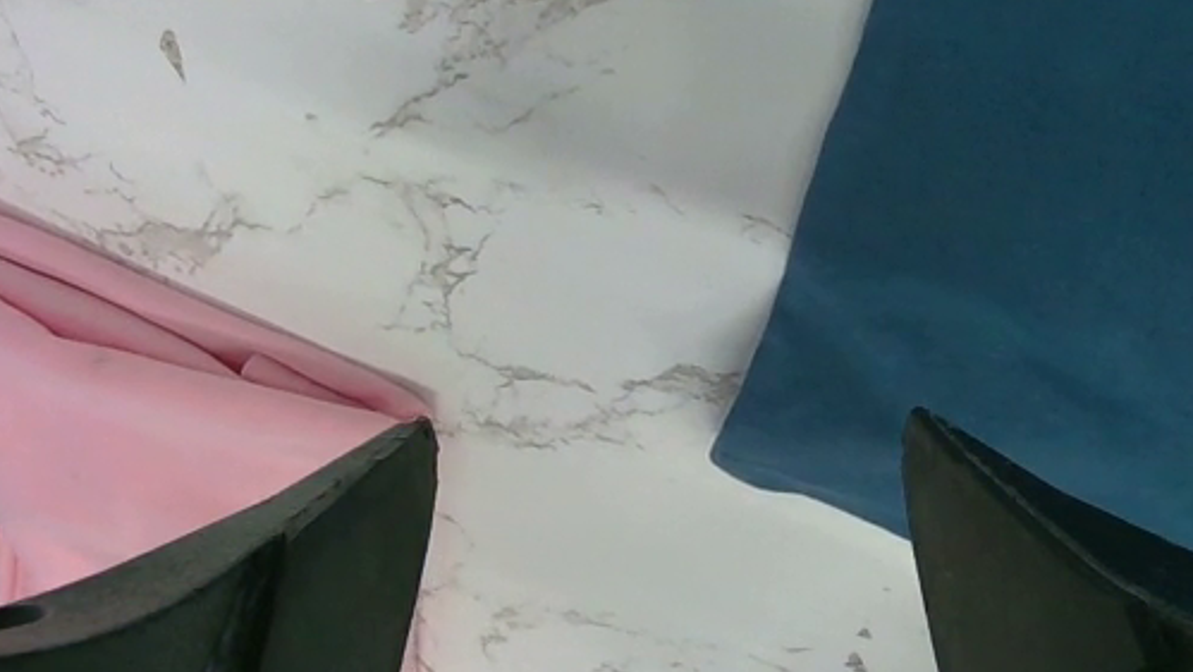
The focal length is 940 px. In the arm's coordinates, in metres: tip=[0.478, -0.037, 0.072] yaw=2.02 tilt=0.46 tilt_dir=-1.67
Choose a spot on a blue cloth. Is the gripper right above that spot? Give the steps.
Blue cloth: at (1110, 230)
Going straight down, the gripper lands at: (773, 254)
Gap right in the picture ≈ 0.059 m
Gap up in the picture ≈ 0.019 m
Picture right, in the arm's axes = (cos(yaw), sin(yaw)) = (cos(2.02), sin(2.02)) = (-0.434, 0.901)
Picture up, in the arm's axes = (-sin(yaw), cos(yaw)) = (-0.901, -0.434)
Move = gap right × picture right + gap up × picture up = 0.059 × (-0.434, 0.901) + 0.019 × (-0.901, -0.434) = (-0.043, 0.045) m
Target = tip + move = (0.478, -0.037) + (-0.043, 0.045) = (0.435, 0.008) m
Length of the move = √((-0.043)² + 0.045²) = 0.062 m
Lined up (within 0.02 m)? 0.062 ≥ 0.02, so no
